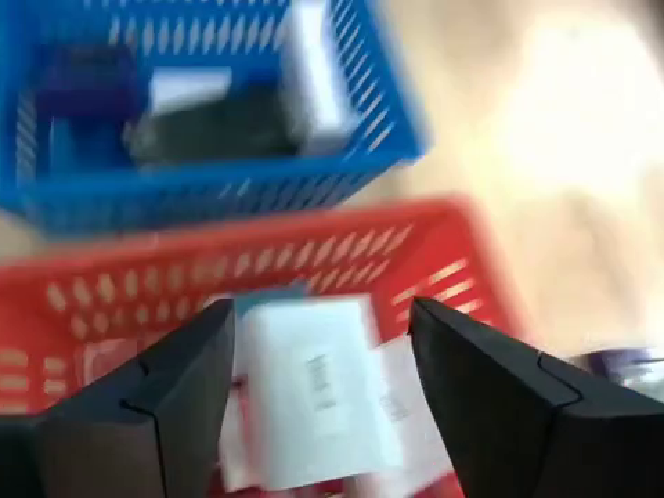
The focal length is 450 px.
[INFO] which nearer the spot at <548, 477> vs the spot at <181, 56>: The spot at <548, 477>
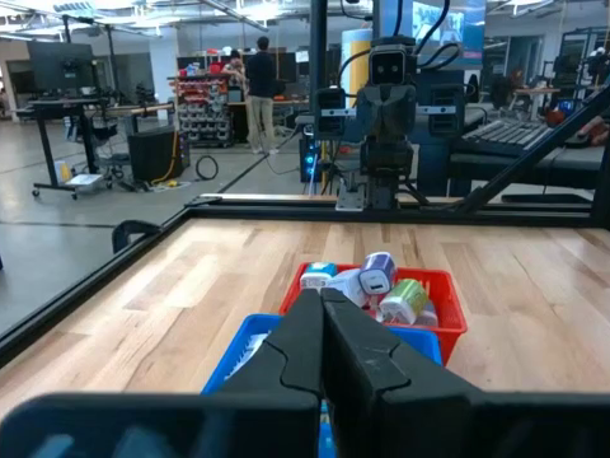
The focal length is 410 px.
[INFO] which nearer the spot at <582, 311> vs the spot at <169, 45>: The spot at <582, 311>
